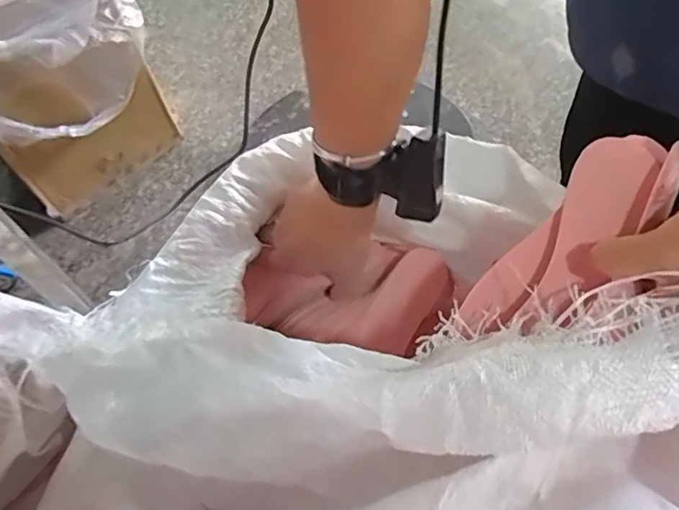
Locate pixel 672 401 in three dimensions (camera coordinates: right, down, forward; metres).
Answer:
(0.168, 0.074, 0.266)

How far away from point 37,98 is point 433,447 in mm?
827

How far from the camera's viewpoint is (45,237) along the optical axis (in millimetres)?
1011

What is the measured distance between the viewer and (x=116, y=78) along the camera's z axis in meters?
0.937

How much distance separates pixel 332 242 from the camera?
19.30 inches

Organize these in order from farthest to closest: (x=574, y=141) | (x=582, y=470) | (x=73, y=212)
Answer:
(x=73, y=212) → (x=574, y=141) → (x=582, y=470)

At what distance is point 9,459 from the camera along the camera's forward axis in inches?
19.44

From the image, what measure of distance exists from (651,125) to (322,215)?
0.505 meters

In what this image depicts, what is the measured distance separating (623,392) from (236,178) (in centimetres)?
37.3

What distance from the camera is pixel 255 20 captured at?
4.415ft

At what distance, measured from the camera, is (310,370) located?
1.063 feet

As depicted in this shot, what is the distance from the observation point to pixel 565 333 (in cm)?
29.1

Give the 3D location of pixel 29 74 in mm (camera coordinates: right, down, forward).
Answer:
(-433, -261, 846)

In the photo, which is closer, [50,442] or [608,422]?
[608,422]

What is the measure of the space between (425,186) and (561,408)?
201 millimetres

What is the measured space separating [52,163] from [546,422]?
0.915 m

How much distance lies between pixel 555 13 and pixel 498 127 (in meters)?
0.410

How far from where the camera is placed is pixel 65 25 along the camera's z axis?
83.1 cm

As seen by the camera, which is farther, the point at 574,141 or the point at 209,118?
the point at 209,118

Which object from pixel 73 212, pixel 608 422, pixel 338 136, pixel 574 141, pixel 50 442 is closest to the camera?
pixel 608 422

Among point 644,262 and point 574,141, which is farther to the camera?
point 574,141

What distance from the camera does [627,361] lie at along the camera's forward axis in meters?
0.267

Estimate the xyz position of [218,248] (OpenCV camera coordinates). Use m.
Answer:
(-0.100, -0.008, 0.503)
